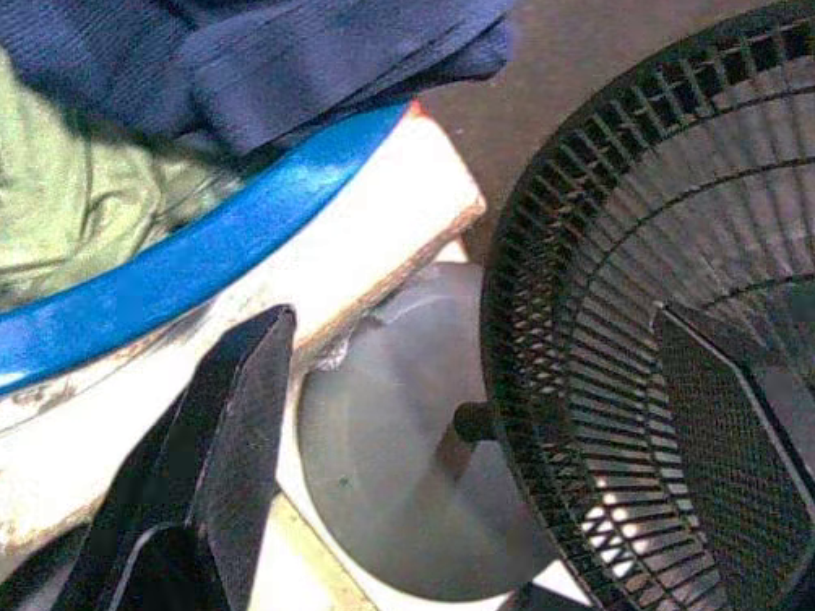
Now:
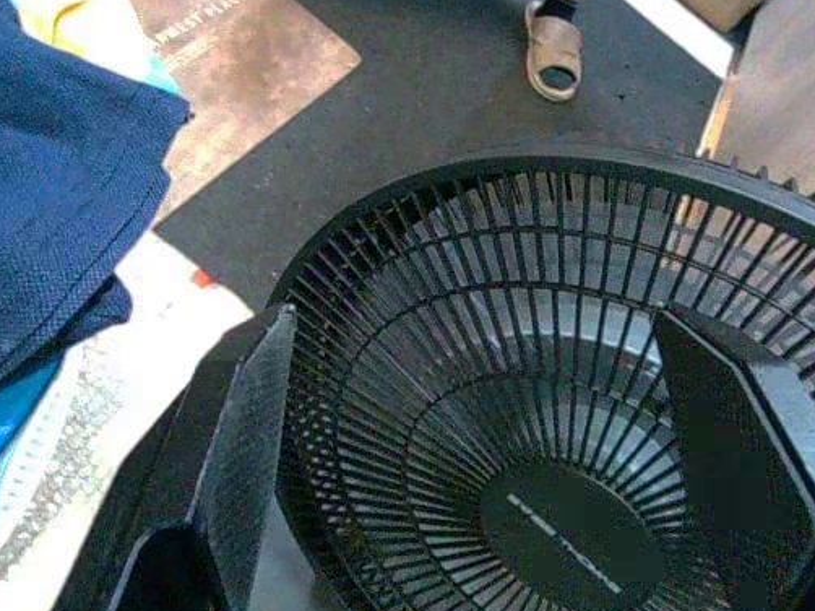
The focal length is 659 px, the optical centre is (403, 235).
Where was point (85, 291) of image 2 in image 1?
[498, 7]
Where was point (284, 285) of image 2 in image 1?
[592, 109]
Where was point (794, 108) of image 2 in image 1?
out of view
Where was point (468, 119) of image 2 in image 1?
[699, 11]
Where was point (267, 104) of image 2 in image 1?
out of view
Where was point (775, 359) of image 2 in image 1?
on the gripper
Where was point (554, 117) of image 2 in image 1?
hidden
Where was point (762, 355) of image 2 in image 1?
on the gripper
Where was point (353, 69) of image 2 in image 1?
out of view
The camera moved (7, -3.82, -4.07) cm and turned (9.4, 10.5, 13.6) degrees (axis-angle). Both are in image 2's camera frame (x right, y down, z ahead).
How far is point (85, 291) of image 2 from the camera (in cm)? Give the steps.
In image 1: (498, 7)
Lens distortion: small
With the camera's turn undone = (498, 7) rotated by (-9.4, -10.5, -13.6) degrees = (335, 121)
Disparity in x = 335 − 85 = 250 px
Pixels from centre = 335 − 403 = -68 px
Depth = (focal length × move right − pixels from centre × move ahead) ÷ disparity = (659 × 7 − (-68) × (-4.07)) ÷ 250 = (4613 − 276.76) ÷ 250 = 4336.24 ÷ 250 = 17.3 cm
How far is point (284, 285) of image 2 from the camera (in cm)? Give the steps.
In image 1: (592, 109)
Lens distortion: small
With the camera's turn undone = (592, 109) rotated by (-9.4, -10.5, -13.6) degrees = (444, 195)
Disparity in x = 444 − 284 = 160 px
Pixels from centre = 444 − 403 = 41 px
Depth = (focal length × move right − pixels from centre × move ahead) ÷ disparity = (659 × 7 − 41 × (-4.07)) ÷ 160 = (4613 − (-166.87)) ÷ 160 = 4779.87 ÷ 160 = 29.9 cm
